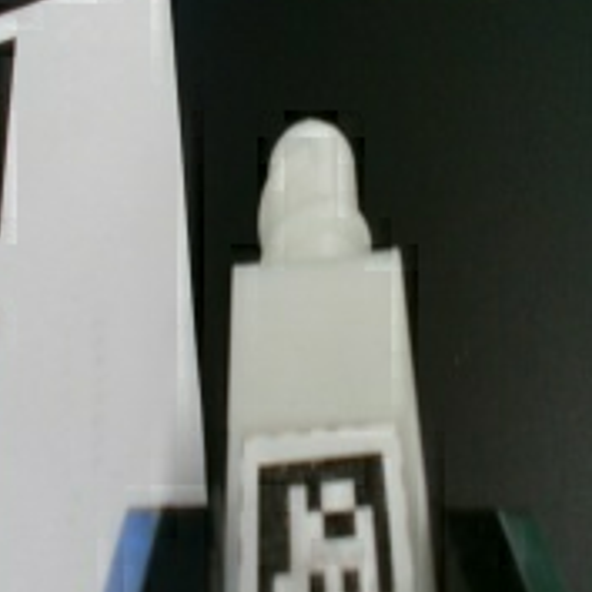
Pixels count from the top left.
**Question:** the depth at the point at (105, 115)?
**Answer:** Around 15.4 centimeters.

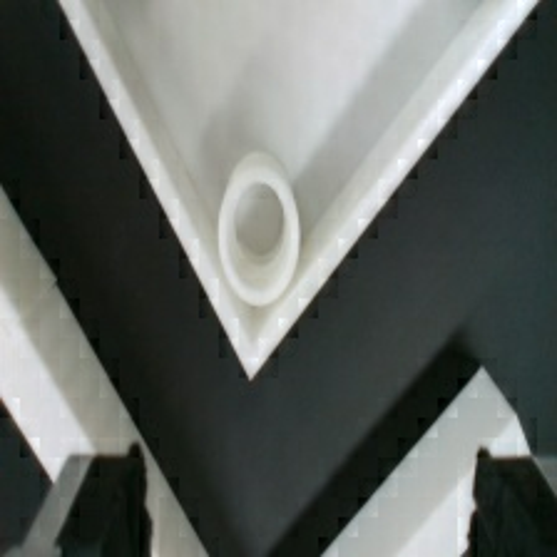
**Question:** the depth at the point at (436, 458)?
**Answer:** Around 19.2 centimeters.

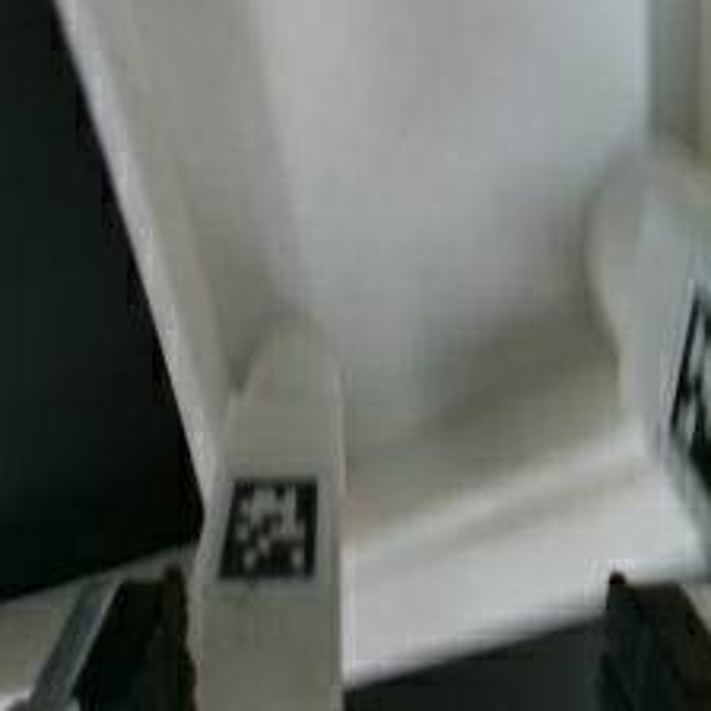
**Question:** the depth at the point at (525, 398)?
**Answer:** Around 17.4 centimeters.

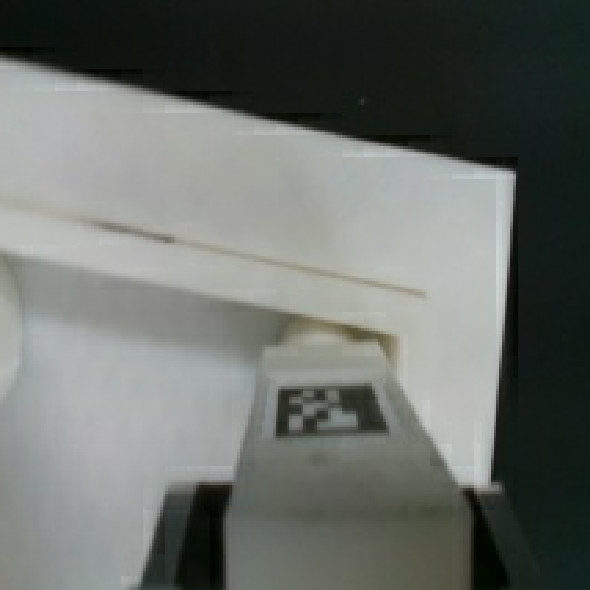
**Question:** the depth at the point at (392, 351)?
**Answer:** Around 12.1 centimeters.

